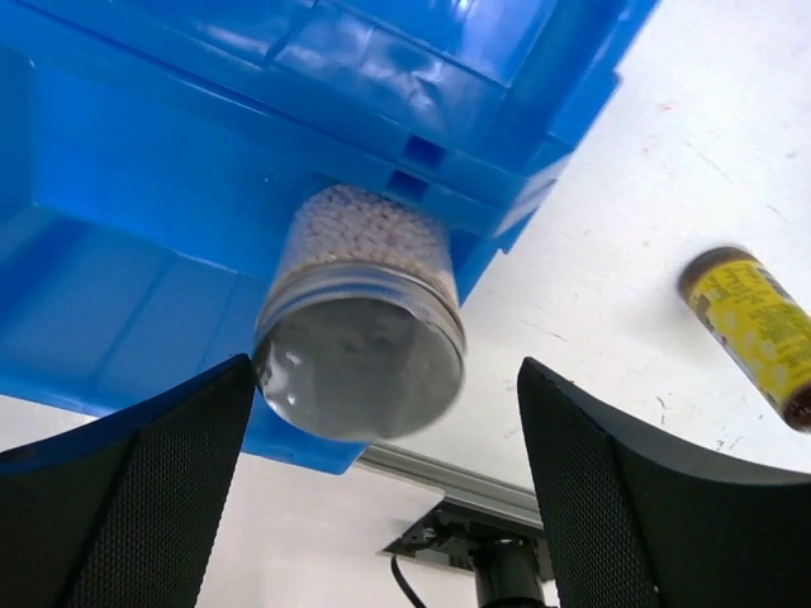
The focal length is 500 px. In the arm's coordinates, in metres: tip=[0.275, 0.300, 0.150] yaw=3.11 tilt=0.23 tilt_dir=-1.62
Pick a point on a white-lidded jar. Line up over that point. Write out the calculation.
White-lidded jar: at (359, 345)
Spot straight below the gripper: (384, 366)
Error right in the picture ≈ -0.006 m
Error up in the picture ≈ 0.016 m
Picture right, in the arm's axes = (cos(yaw), sin(yaw)) = (cos(3.11), sin(3.11)) = (-1.000, 0.032)
Picture up, in the arm's axes = (-sin(yaw), cos(yaw)) = (-0.032, -1.000)
Move = error right × picture right + error up × picture up = -0.006 × (-1.000, 0.032) + 0.016 × (-0.032, -1.000) = (0.005, -0.016) m
Goal = tip + move = (0.275, 0.300) + (0.005, -0.016) = (0.280, 0.284) m
Distance to move = √(0.005² + (-0.016)²) = 0.017 m
Already lined up (within 0.02 m)? 0.017 < 0.02, so yes
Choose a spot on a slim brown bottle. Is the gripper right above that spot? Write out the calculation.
Slim brown bottle: at (727, 288)
Spot straight below the gripper: (384, 366)
Error right in the picture ≈ 0.182 m
Error up in the picture ≈ -0.048 m, after correcting for the viewing angle (in raw pixels, the point is above the landing spot)
Picture right, in the arm's axes = (cos(yaw), sin(yaw)) = (cos(3.11), sin(3.11)) = (-1.000, 0.032)
Picture up, in the arm's axes = (-sin(yaw), cos(yaw)) = (-0.032, -1.000)
Move = error right × picture right + error up × picture up = 0.182 × (-1.000, 0.032) + (-0.048) × (-0.032, -1.000) = (-0.180, 0.054) m
Goal = tip + move = (0.275, 0.300) + (-0.180, 0.054) = (0.095, 0.354) m
Distance to move = √((-0.180)² + 0.054²) = 0.188 m
Lined up (within 0.02 m)? 0.188 ≥ 0.02, so no
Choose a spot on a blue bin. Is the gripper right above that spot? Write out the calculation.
Blue bin: at (170, 129)
Spot straight below the gripper: (384, 366)
Error right in the picture ≈ -0.109 m
Error up in the picture ≈ 0.029 m
Picture right, in the arm's axes = (cos(yaw), sin(yaw)) = (cos(3.11), sin(3.11)) = (-1.000, 0.032)
Picture up, in the arm's axes = (-sin(yaw), cos(yaw)) = (-0.032, -1.000)
Move = error right × picture right + error up × picture up = -0.109 × (-1.000, 0.032) + 0.029 × (-0.032, -1.000) = (0.108, -0.032) m
Goal = tip + move = (0.275, 0.300) + (0.108, -0.032) = (0.383, 0.268) m
Distance to move = √(0.108² + (-0.032)²) = 0.113 m
Lined up (within 0.02 m)? 0.113 ≥ 0.02, so no
